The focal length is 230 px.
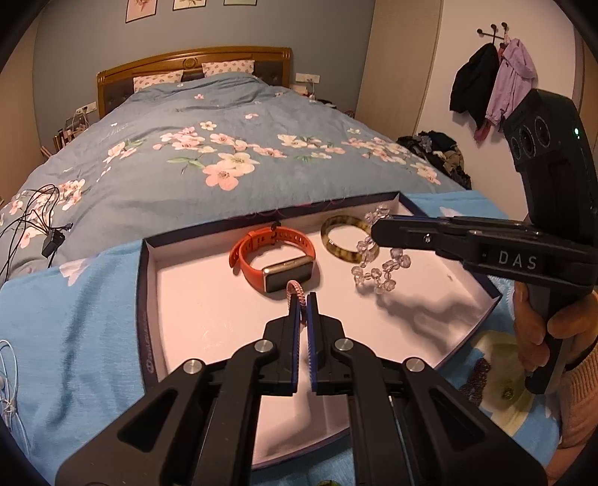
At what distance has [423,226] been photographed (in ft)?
0.41

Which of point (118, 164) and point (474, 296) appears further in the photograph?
point (118, 164)

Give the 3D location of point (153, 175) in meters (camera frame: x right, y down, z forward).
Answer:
(-0.290, -0.130, 0.370)

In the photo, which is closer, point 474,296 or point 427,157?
point 474,296

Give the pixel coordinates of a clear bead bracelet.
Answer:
[377, 273]

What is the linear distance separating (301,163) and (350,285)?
40.4 centimetres

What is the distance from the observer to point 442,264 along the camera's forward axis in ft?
0.76

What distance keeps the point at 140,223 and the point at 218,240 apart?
0.22m

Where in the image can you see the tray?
(148, 299)

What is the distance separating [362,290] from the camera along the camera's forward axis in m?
0.19

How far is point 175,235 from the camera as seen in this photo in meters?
0.18

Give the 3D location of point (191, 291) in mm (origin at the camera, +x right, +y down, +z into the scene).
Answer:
(-91, 41, 171)

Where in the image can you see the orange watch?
(274, 257)

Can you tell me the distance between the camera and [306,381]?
5.23 inches

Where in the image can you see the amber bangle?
[345, 239]

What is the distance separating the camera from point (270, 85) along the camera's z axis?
5.575ft

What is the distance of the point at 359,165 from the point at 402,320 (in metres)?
0.51

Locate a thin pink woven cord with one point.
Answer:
(295, 289)

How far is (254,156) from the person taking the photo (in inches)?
19.89

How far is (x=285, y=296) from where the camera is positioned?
181 millimetres

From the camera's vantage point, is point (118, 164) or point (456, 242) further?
point (118, 164)

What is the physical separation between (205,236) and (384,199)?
21.2 centimetres
